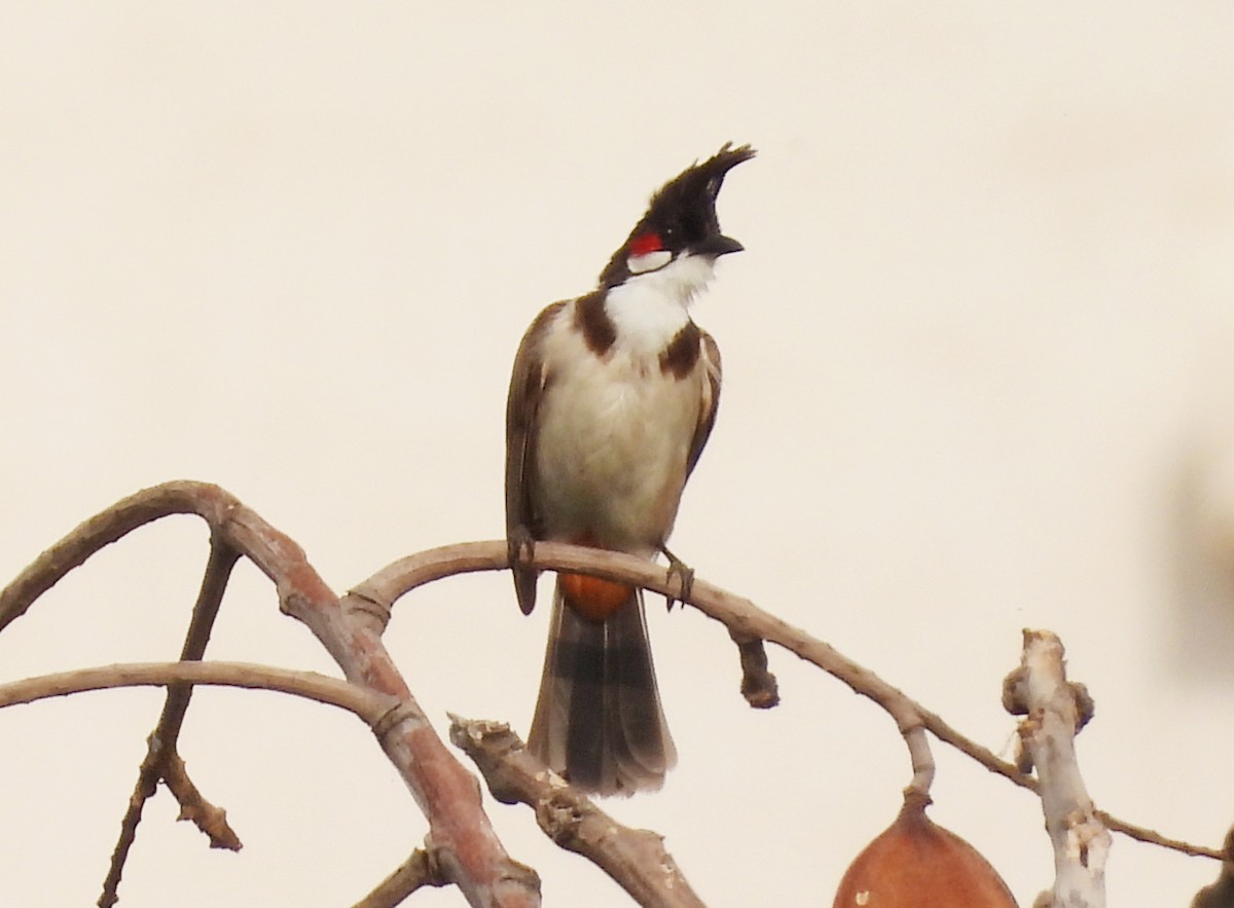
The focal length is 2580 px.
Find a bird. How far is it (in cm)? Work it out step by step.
Position in the image: (615, 473)
Edge pixels: (570, 784), (668, 181)
Span in pixels = sqrt((668 - 570)**2 + (784 - 181)**2) = 611 px
True span ~ 17.9 cm
Distance from the camera = focal length * true span / span in pixels = 2580 * 17.9 / 611 = 75.6 cm
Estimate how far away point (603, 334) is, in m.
0.749
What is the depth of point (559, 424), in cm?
75.7
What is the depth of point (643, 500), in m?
0.768
